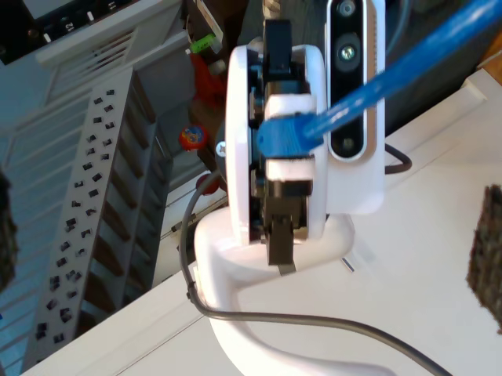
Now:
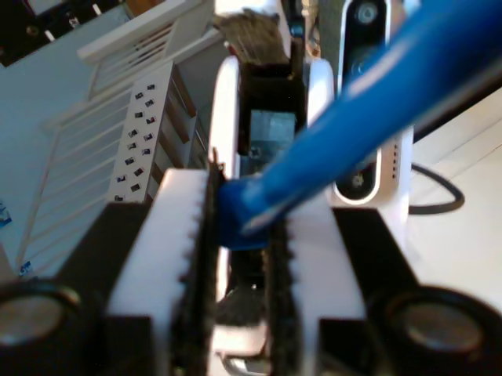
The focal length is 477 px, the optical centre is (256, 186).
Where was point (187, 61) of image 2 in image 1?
[147, 68]
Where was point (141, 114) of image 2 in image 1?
[100, 119]
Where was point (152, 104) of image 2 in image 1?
[111, 109]
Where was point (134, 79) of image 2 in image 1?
[93, 84]
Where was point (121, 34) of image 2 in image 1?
[80, 39]
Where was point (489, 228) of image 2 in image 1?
[435, 227]
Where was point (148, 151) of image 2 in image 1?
[107, 157]
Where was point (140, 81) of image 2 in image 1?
[99, 86]
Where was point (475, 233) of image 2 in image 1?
[423, 232]
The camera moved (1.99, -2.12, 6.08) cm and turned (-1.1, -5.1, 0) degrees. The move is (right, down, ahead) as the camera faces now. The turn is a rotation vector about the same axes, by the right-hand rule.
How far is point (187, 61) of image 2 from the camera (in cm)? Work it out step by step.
Match in image 1: (147, 68)
Lens distortion: small
With the camera's turn undone = (147, 68) rotated by (1.1, 5.1, 0) degrees = (190, 60)
Shift in x = 190 − 187 = 3 px, too small to triangulate
Depth ≈ 342.1 cm
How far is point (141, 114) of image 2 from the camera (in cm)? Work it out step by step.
Match in image 1: (100, 119)
Lens distortion: small
With the camera's turn undone = (100, 119) rotated by (1.1, 5.1, 0) degrees = (145, 111)
Shift in x = 145 − 141 = 4 px, too small to triangulate
Depth ≈ 322.4 cm
